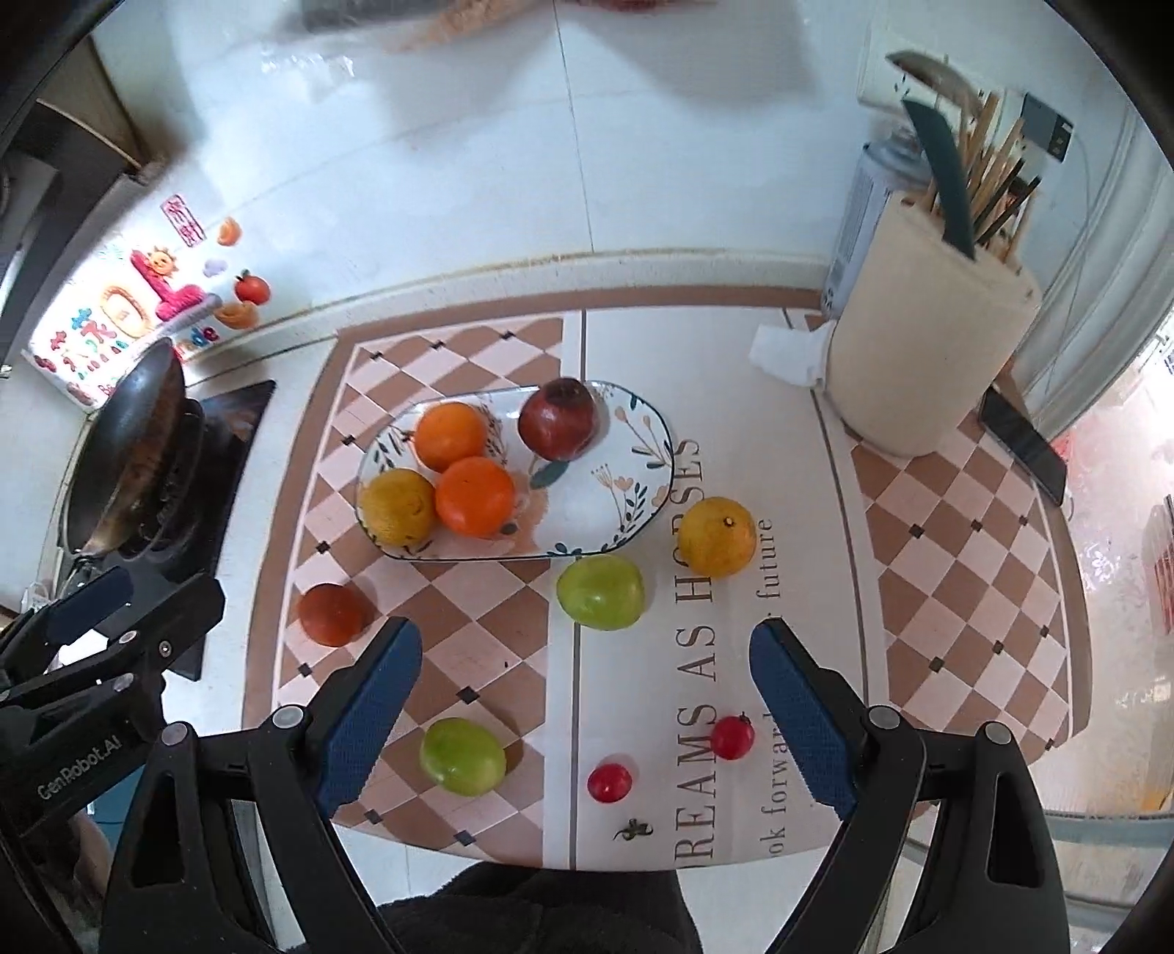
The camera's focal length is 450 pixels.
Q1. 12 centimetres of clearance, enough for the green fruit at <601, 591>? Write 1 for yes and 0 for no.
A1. 1

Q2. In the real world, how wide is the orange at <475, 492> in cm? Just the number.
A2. 6.0

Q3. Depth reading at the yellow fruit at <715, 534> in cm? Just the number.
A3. 29.3

